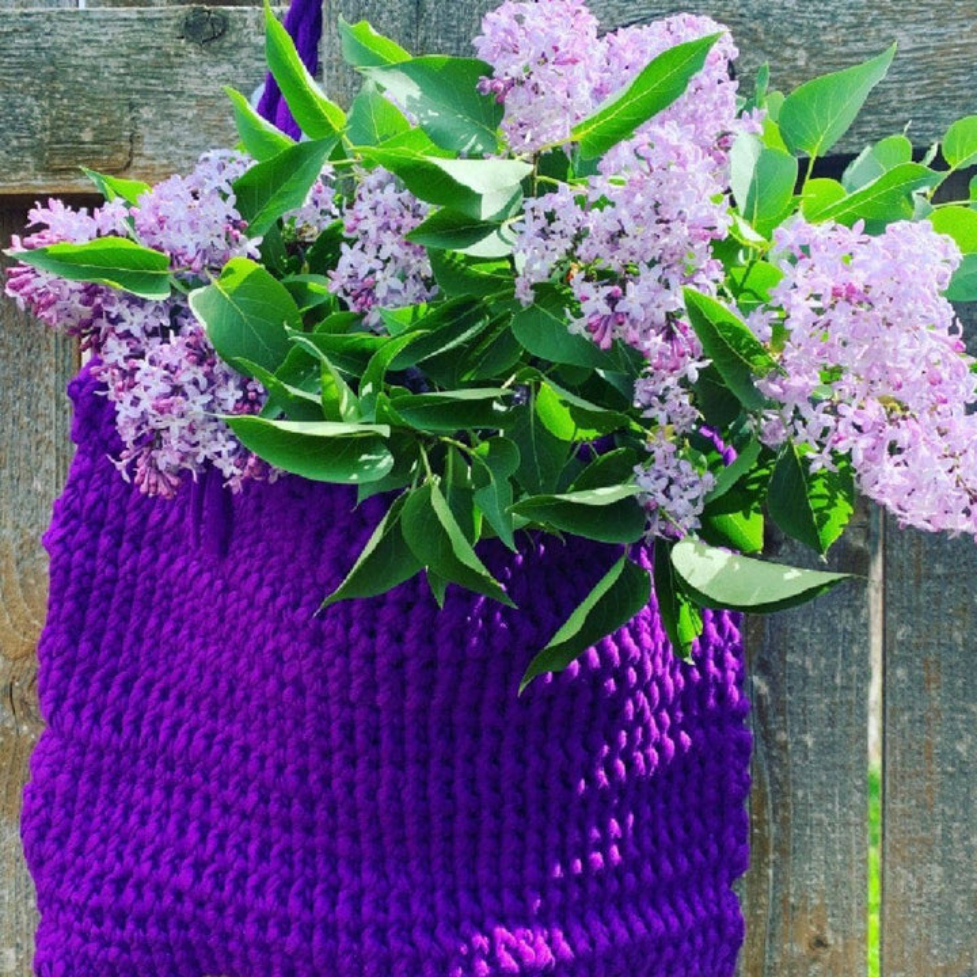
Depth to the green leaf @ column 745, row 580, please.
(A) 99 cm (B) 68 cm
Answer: A
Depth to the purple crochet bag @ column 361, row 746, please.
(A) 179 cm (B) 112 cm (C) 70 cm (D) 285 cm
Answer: B
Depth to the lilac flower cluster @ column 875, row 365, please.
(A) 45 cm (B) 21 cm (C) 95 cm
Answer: C
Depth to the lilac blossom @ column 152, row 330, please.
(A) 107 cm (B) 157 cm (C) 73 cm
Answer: A
